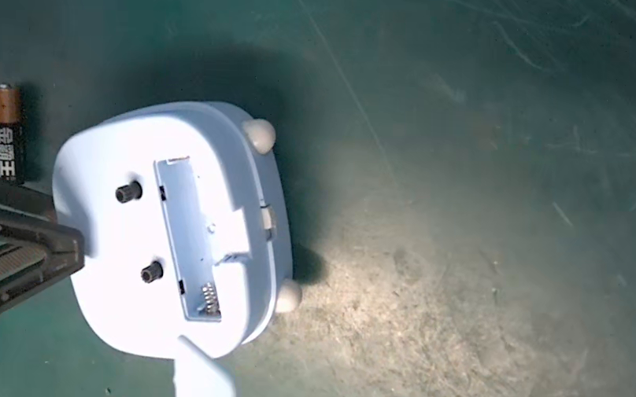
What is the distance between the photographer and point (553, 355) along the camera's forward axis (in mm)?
187

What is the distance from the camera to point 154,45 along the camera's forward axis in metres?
0.219

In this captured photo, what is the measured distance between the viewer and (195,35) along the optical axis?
21.1 cm

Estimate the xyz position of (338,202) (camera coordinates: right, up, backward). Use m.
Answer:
(0.006, -0.001, -0.203)

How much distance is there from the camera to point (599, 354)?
0.182 m

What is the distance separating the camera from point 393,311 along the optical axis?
0.666ft

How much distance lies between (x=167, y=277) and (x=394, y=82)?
0.102m

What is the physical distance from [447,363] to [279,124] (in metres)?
0.102

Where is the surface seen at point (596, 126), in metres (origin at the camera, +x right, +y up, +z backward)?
(0.078, 0.019, -0.171)

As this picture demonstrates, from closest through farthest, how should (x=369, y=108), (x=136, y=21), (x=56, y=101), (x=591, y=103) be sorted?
(x=591, y=103) → (x=369, y=108) → (x=136, y=21) → (x=56, y=101)

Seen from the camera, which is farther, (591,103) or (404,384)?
(404,384)

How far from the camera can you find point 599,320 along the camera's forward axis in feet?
0.592

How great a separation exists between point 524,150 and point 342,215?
0.062 meters

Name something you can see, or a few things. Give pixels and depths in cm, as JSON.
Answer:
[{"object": "alarm", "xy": [176, 226], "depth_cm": 18.7}, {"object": "battery", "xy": [8, 134], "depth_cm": 24.4}]

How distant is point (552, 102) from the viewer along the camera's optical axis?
17.4cm

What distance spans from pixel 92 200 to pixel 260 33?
0.289 feet

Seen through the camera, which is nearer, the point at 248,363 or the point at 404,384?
the point at 404,384

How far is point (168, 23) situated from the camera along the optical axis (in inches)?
8.44
